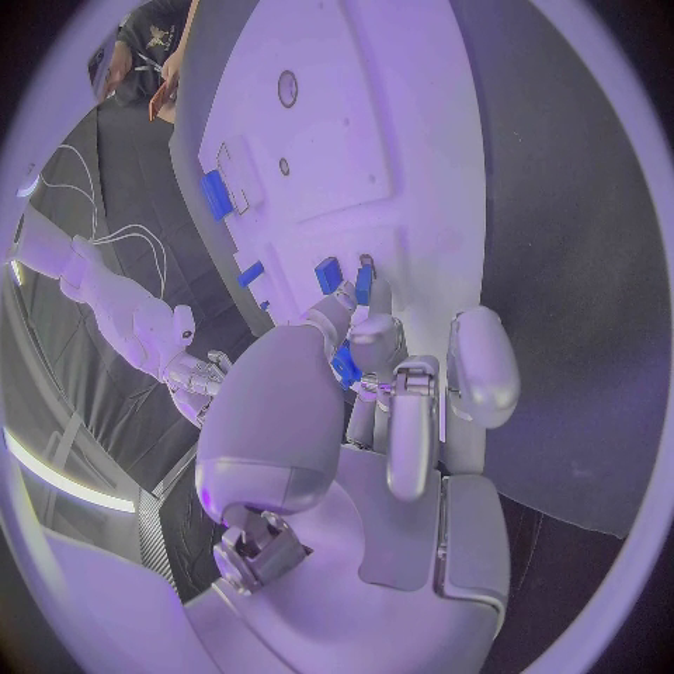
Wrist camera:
Measured point to point, the block at x=327, y=275 and the spot at x=322, y=174 are 62 mm apart.
The block at x=327, y=275 is at a depth of 150 mm.
The distance separating the blue bar at x=252, y=275 and the white board at x=365, y=170 is roughly 203 mm.
The vector from the larger blue cylinder at x=216, y=194 to the spot at x=184, y=236 has a length of 823 mm.
In this image, the depth of the blue bar at x=252, y=275 is roughly 243 mm.
Measured point to point, the spot at x=438, y=330 and the spot at x=426, y=170 are 89 mm apart.
Straight-line distance, the spot at x=357, y=238 to the spot at x=347, y=167: 40 mm.
For the white board at x=365, y=170 versus the larger blue cylinder at x=216, y=194, closer to the camera is the white board.
